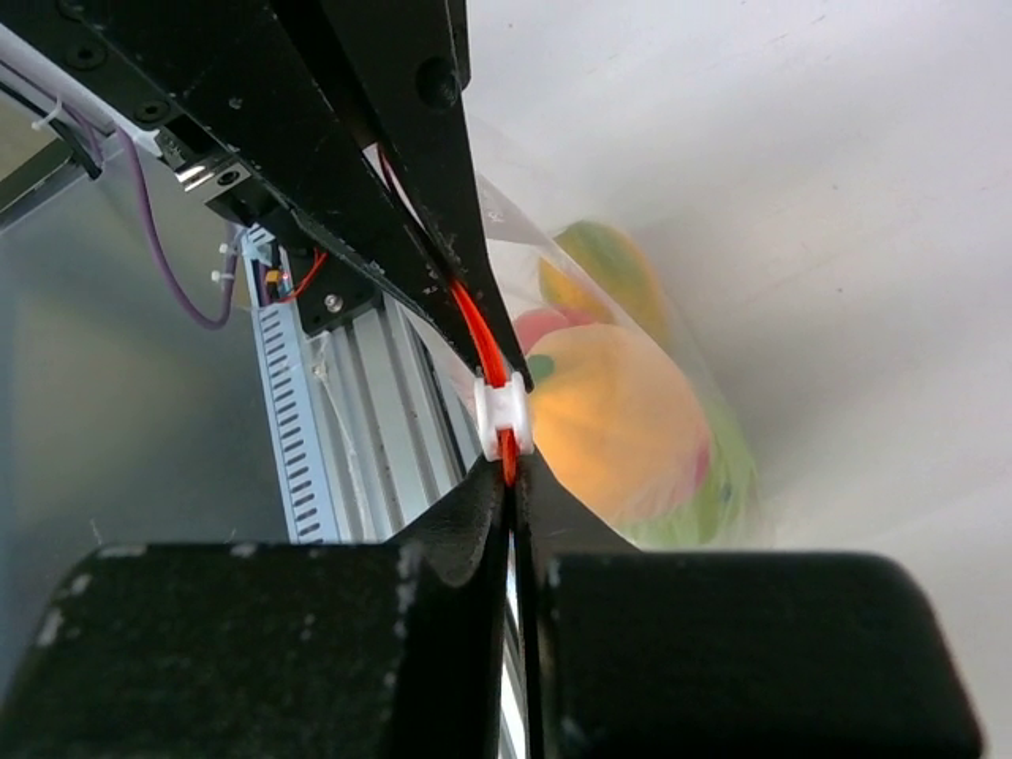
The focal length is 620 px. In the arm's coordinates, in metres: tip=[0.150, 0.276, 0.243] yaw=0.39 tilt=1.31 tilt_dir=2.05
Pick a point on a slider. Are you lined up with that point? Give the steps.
Slider: pixel (506, 415)
Going straight down, the gripper lands at: (508, 453)
Offset right in the image ≈ 0.006 m
Offset up in the image ≈ 0.003 m
Image right, in the arm's axes = (cos(yaw), sin(yaw)) = (cos(0.39), sin(0.39)) = (0.925, 0.380)
Image up, in the arm's axes = (-sin(yaw), cos(yaw)) = (-0.380, 0.925)
Move = offset right × image right + offset up × image up = 0.006 × (0.925, 0.380) + 0.003 × (-0.380, 0.925) = (0.004, 0.005) m
Target = tip + move = (0.150, 0.276) + (0.004, 0.005) = (0.154, 0.281) m
Length of the move = √(0.004² + 0.005²) = 0.006 m
Lined up (within 0.02 m)? 0.006 < 0.02, so yes
